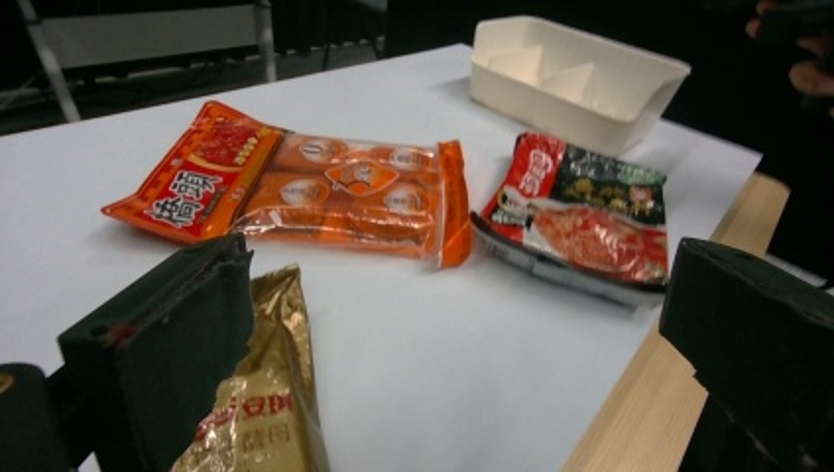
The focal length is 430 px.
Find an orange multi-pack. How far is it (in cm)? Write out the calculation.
Position in the image: (262, 181)
Endpoints: (156, 168), (467, 197)
Apparent size = sqrt((467 - 156)**2 + (197 - 168)**2) = 312 px
True size ~ 25.2 cm
Depth = focal length * true size / apparent size = 430 * 25.2 / 312 = 34.7 cm
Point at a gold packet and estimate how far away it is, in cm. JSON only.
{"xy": [258, 433], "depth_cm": 18.8}
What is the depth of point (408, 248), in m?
0.32
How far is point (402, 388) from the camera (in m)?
0.24
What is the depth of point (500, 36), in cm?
56.8
